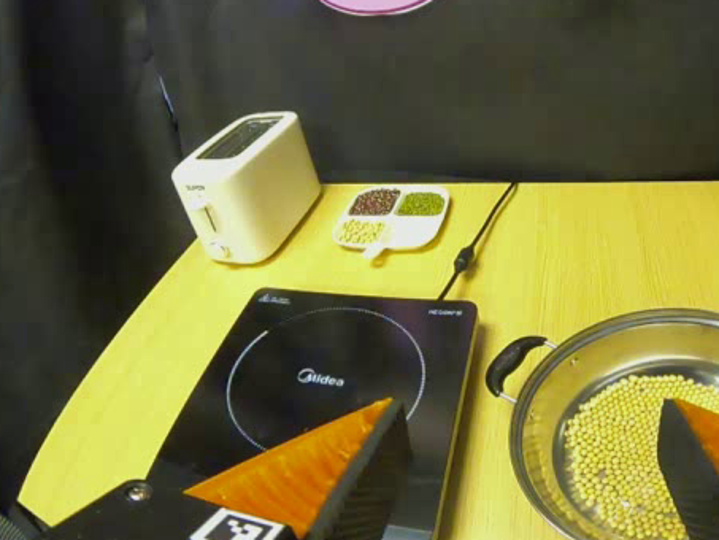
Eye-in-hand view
I'd like to know which is nearer the camera: pixel [184, 467] or pixel [219, 286]. Tell me briefly.
Pixel [184, 467], I think.
Am I right that pixel [251, 447] is closer to the camera than pixel [569, 456], or not?
Nope
In this picture, how far from the camera is pixel [146, 391]? Tell me briefly.
59 cm, roughly.
Need depth of pixel [178, 45] from the camera. Answer in a sentence.
It's 81 cm away.
What's the depth to pixel [715, 340]? Tell me briefly.
About 37 cm from the camera.
